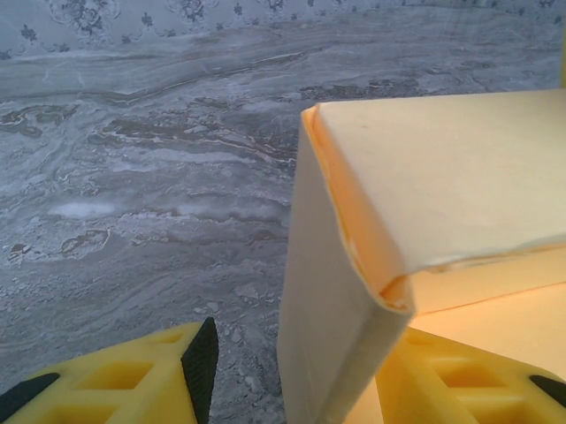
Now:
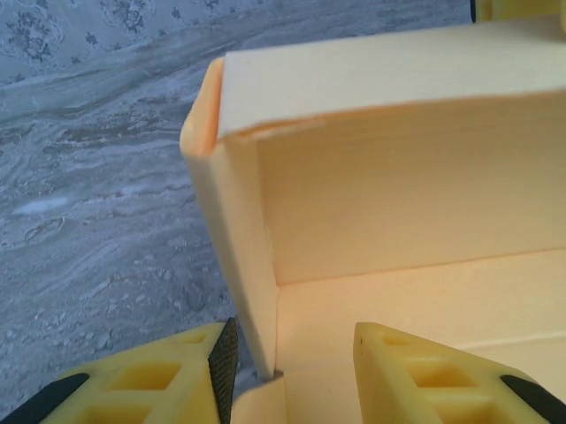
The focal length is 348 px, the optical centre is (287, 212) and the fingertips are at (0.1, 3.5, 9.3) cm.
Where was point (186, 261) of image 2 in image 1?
[258, 320]
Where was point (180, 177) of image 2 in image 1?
[248, 204]
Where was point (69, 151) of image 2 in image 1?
[117, 146]
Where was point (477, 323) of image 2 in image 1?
out of view
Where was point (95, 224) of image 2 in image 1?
[146, 247]
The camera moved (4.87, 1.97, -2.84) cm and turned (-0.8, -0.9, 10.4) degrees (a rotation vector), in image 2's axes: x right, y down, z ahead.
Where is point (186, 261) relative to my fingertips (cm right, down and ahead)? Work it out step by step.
Same point in image 1: (258, 320)
Lens distortion: small
Corrected for the turn = (258, 320) rotated by (0.8, 0.9, -10.4) degrees = (283, 318)
Disparity in x = 283 − 186 = 97 px
Pixels from centre = 283 − 287 = -4 px
Depth = (focal length × move right − pixels from centre × move ahead) ÷ disparity = (348 × 4.87 − (-4) × (-2.84)) ÷ 97 = (1694.76 − 11.36) ÷ 97 = 1683.4 ÷ 97 = 17.4 cm
Right of the camera = (x − centre x) × depth ÷ focal length = (186 − 287) × 17.4 ÷ 348 = -5.0 cm
Down from the camera = (y − centre y) × depth ÷ focal length = (261 − 212) × 17.4 ÷ 348 = 2.4 cm
From the fingertips = (right, down, depth) − fingertips = (-5.0, 2.4, 17.4) − (0.1, 3.5, 9.3) = (-5.1, -1.1, 8.1) cm
Between the fingers? no
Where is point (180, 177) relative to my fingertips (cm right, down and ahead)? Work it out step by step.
Same point in image 1: (248, 204)
Lens distortion: small
Corrected for the turn = (248, 204) rotated by (0.8, 0.9, -10.4) degrees = (252, 206)
Disparity in x = 252 − 180 = 72 px
Pixels from centre = 252 − 287 = -35 px
Depth = (focal length × move right − pixels from centre × move ahead) ÷ disparity = (348 × 4.87 − (-35) × (-2.84)) ÷ 72 = (1694.76 − 99.4) ÷ 72 = 1595.36 ÷ 72 = 22.2 cm
Right of the camera = (x − centre x) × depth ÷ focal length = (180 − 287) × 22.2 ÷ 348 = -6.8 cm
Down from the camera = (y − centre y) × depth ÷ focal length = (177 − 212) × 22.2 ÷ 348 = -2.2 cm
From the fingertips = (right, down, depth) − fingertips = (-6.8, -2.2, 22.2) − (0.1, 3.5, 9.3) = (-6.9, -5.7, 12.9) cm
Between the fingers? no
